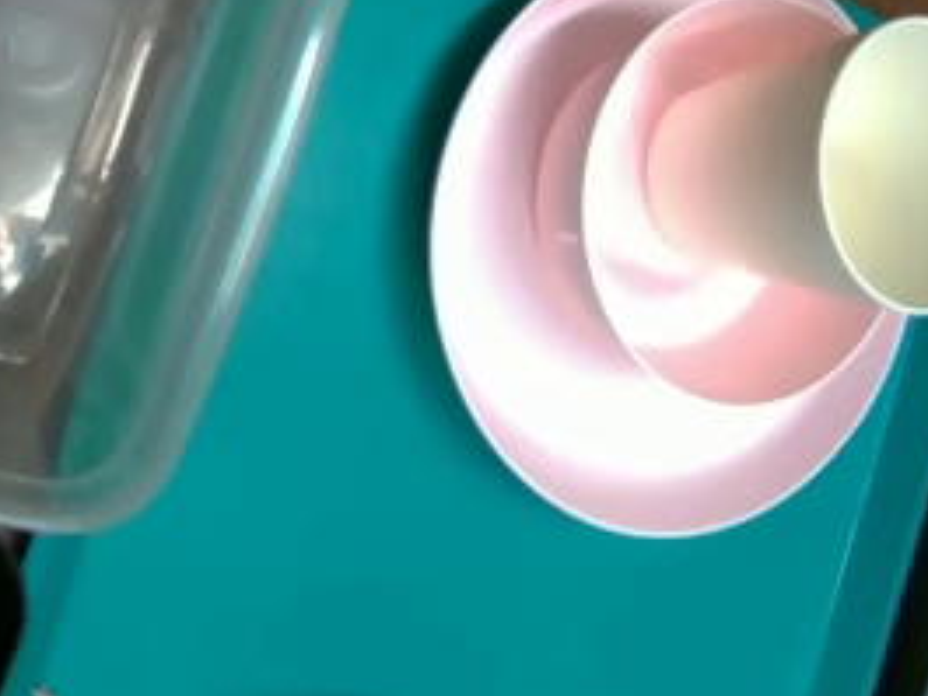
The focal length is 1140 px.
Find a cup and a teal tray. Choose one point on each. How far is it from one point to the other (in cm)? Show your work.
Cup: pixel (835, 162), depth ≈ 29.8 cm
Teal tray: pixel (358, 659), depth ≈ 34.3 cm
Difference across the image ≈ 19.4 cm
Depth difference = 34.3 − 29.8 = 4.5 cm
Total distance = √(difference across the image² + depth difference²) = √(19.4² + 4.5²) = 19.9 cm
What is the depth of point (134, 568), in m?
0.31
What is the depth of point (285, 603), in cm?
33.1
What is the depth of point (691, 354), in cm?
35.9
